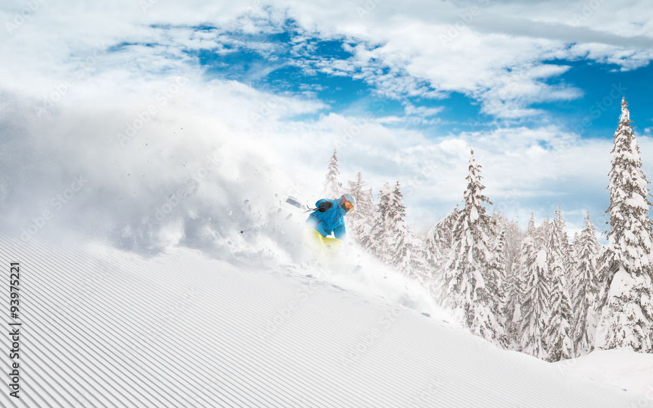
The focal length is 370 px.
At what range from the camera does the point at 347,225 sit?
31.7 metres

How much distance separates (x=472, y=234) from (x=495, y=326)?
5.04 meters

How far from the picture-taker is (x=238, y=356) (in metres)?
7.43

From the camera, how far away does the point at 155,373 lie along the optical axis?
621cm

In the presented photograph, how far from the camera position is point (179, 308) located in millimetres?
8680

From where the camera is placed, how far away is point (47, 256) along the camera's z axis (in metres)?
9.47

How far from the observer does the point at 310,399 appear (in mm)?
6684

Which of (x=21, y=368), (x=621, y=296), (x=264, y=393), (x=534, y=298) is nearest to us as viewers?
(x=21, y=368)

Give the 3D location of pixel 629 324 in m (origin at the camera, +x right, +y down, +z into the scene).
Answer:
(13.78, 5.49, 16.94)

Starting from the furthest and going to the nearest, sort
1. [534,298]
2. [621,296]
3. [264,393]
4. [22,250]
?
[534,298] > [621,296] > [22,250] > [264,393]

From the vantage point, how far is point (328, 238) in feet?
40.7

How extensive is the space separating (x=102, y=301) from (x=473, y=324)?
17559 millimetres

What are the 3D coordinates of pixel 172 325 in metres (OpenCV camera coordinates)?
(-3.26, 2.56, 7.86)

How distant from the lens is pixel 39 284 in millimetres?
8008

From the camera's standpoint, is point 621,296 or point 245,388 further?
point 621,296

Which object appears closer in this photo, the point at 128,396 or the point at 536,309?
the point at 128,396

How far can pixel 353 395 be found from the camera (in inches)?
281

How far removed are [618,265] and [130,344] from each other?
20.8 m

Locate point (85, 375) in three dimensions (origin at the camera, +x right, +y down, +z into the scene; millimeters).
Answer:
(-3621, 2584, 5609)

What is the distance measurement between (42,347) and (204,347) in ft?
8.60

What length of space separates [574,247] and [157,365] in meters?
40.3

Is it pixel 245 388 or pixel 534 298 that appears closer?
pixel 245 388

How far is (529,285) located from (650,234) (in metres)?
10.8
